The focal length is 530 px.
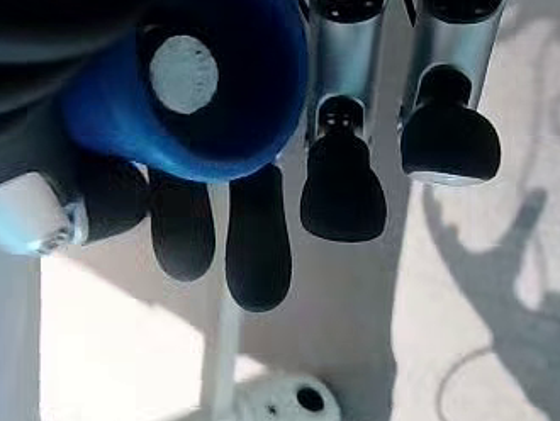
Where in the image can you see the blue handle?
[202, 80]

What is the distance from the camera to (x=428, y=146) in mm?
123

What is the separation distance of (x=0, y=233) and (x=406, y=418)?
2.065 feet

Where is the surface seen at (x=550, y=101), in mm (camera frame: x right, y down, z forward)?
(266, -107, 538)

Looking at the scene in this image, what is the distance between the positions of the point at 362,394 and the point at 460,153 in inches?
24.13

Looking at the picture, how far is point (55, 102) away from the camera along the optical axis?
0.079 meters

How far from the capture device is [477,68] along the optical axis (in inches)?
5.30

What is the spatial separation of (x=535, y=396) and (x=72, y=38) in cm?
60.3

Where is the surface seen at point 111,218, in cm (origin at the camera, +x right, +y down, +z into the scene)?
(-3.2, 0.1, 10.2)

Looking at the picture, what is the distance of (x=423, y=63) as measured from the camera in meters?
0.132

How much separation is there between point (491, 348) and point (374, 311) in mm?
145

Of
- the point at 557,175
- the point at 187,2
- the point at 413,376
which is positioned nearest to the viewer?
the point at 187,2

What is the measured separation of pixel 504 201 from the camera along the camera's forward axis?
56.8 cm

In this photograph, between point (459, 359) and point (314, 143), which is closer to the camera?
point (314, 143)

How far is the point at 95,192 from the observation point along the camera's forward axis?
96mm

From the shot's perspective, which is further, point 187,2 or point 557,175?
point 557,175

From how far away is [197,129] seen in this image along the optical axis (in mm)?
82

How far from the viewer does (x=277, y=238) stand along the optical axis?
0.127m
